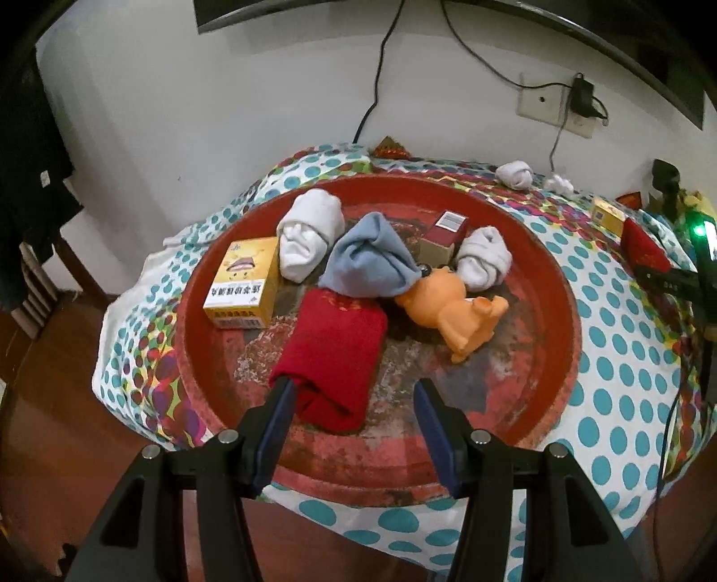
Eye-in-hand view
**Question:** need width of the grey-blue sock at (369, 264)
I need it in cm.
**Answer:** about 5.1 centimetres

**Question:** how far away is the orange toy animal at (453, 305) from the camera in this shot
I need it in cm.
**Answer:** about 16.8 centimetres

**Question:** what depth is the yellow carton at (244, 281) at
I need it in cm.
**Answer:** about 20.6 centimetres

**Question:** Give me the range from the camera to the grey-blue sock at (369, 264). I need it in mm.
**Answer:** about 154 millimetres

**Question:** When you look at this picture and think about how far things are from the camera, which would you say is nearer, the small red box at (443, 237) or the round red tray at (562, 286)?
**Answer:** the round red tray

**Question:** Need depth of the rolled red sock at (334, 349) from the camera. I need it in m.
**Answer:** about 0.144 metres

